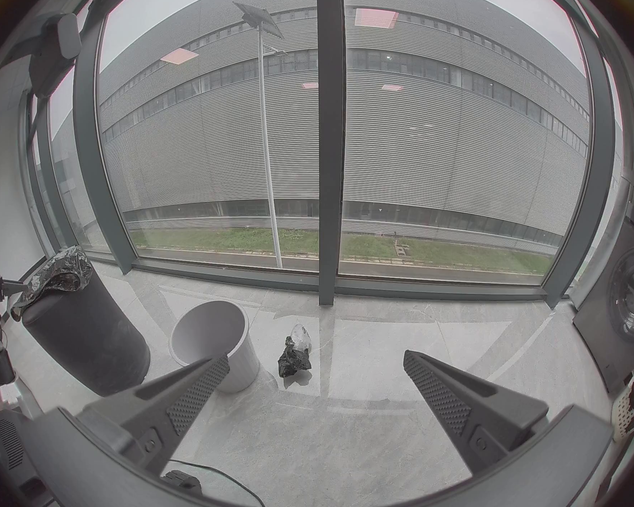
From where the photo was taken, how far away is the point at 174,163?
71.6cm

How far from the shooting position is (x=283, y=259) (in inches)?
36.15

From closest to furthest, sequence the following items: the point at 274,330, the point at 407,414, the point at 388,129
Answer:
the point at 407,414, the point at 388,129, the point at 274,330

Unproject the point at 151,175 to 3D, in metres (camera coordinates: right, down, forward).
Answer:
(-0.891, -0.435, 0.754)

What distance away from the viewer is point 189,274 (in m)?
0.96

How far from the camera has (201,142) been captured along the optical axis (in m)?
0.66

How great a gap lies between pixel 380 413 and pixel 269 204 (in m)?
0.86

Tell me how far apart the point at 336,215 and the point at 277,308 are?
47.8 cm

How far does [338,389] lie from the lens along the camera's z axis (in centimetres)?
49.9

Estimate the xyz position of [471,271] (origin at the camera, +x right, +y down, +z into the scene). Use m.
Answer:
(0.800, 0.086, 0.797)

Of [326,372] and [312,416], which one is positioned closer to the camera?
[312,416]

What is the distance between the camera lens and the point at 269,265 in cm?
94.6

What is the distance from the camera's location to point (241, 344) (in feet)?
1.29

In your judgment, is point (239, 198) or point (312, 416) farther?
point (239, 198)

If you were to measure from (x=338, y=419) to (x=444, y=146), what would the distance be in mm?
982

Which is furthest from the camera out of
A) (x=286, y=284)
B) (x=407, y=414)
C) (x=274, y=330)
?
(x=286, y=284)

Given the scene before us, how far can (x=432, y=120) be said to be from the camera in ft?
1.74

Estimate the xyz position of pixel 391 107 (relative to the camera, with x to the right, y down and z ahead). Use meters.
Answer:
(0.256, -0.501, 0.520)

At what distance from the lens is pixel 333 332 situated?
68.9cm

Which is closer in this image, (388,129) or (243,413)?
(243,413)

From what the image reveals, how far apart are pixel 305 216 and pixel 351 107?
45.5 centimetres

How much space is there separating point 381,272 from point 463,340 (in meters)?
0.48

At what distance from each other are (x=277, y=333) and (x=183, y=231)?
777 millimetres
